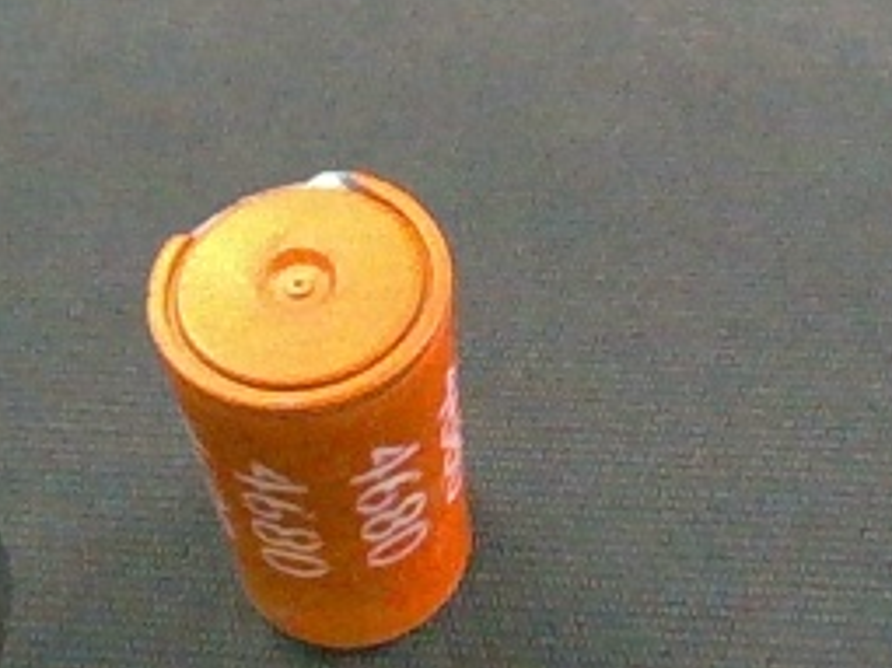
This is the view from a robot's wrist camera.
Measured across, the orange cap comes to 41 mm.
The orange cap appears at a camera distance of 200 mm.
